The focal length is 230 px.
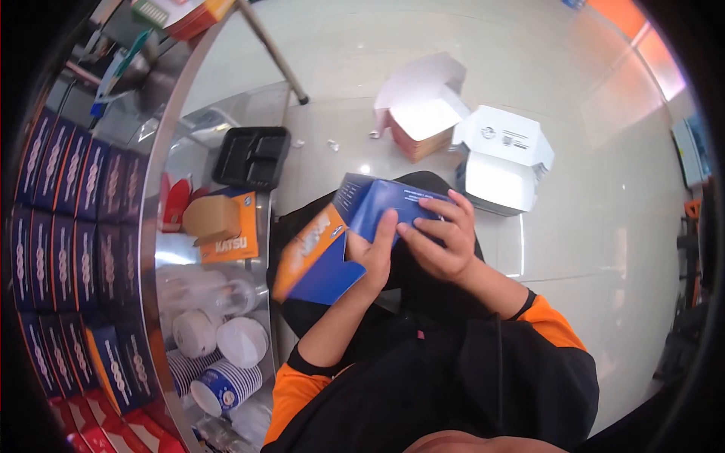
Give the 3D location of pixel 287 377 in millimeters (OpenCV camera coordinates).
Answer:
(-118, 223, 301)

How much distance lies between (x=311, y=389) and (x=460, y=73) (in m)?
0.74

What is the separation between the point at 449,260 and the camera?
9.15 inches

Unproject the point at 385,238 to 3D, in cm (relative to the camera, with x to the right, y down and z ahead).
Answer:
(2.2, 0.4, 23.0)

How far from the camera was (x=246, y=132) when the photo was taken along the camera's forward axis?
1.828 feet

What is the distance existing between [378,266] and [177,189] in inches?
26.54

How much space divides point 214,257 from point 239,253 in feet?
0.35

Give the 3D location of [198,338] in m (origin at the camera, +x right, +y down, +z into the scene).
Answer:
(-0.408, 0.259, 0.430)

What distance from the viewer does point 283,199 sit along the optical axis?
2.299 ft

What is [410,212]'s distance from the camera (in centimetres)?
25.8

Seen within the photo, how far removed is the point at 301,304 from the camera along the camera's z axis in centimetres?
50.9

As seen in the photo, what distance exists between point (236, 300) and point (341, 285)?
46.9 cm

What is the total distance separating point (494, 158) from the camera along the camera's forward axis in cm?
50.4

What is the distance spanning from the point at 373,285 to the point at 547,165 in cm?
57.4

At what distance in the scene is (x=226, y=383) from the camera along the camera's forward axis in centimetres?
40.8

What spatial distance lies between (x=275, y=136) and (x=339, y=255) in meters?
0.46

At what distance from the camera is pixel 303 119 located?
2.343 feet

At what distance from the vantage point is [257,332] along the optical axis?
500mm
